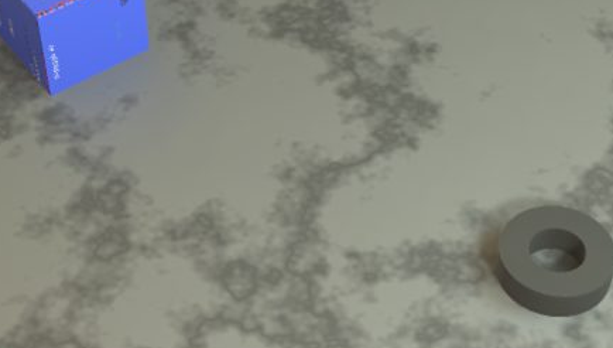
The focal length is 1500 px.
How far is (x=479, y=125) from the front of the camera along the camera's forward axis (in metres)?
0.95

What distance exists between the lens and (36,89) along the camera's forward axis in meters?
0.97

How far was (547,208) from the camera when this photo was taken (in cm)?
87.9

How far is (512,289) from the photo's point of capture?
0.85 metres
